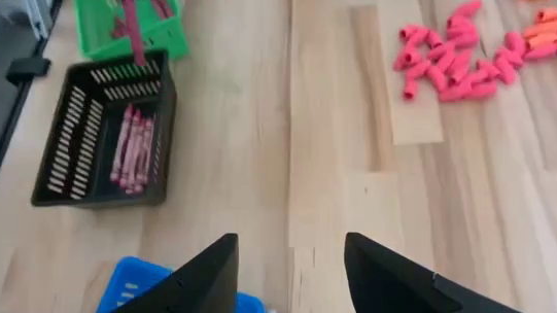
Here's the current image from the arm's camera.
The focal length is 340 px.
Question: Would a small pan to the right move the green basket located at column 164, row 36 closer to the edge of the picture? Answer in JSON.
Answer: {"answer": "yes"}

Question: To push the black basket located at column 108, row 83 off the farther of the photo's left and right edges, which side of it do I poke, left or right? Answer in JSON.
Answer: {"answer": "left"}

